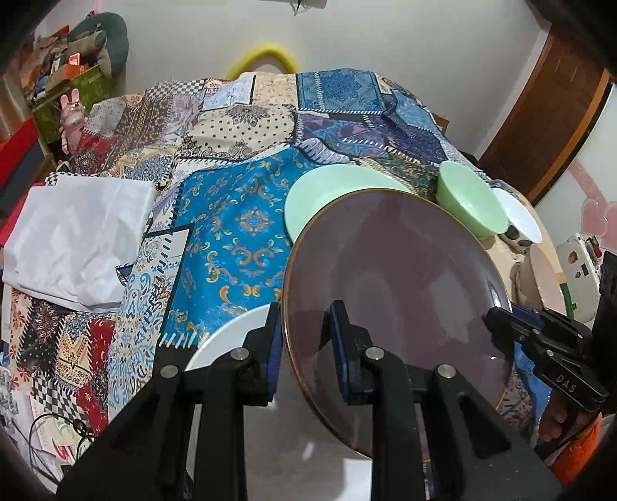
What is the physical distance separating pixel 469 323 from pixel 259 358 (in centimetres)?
16.2

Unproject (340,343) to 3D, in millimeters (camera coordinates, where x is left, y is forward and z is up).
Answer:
(-12, 86, -36)

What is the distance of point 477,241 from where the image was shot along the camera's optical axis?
17.7cm

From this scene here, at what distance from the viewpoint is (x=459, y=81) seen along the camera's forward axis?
1239mm

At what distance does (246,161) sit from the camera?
11.24 inches

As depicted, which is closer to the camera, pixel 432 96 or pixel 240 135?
pixel 240 135

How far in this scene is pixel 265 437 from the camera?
0.126 m

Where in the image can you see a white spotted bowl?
(516, 219)

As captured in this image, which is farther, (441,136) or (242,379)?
(441,136)

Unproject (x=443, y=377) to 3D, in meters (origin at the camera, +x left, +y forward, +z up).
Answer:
(-0.045, 0.062, -0.043)

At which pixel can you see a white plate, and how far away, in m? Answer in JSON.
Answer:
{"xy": [232, 335], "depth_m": 0.155}

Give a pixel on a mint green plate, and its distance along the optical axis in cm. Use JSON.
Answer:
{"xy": [327, 192], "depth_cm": 28.0}

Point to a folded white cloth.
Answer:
(76, 238)

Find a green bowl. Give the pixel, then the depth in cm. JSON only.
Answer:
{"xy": [470, 200], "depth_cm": 33.8}

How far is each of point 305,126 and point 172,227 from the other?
327 mm

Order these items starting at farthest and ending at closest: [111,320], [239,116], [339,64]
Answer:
[339,64] → [239,116] → [111,320]

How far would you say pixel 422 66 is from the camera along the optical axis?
1158mm

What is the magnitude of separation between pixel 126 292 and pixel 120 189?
0.844 feet

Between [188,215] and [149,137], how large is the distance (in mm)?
543

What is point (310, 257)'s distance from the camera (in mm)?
131

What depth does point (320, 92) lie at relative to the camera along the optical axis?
60.7 centimetres

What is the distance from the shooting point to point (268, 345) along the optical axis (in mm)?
86
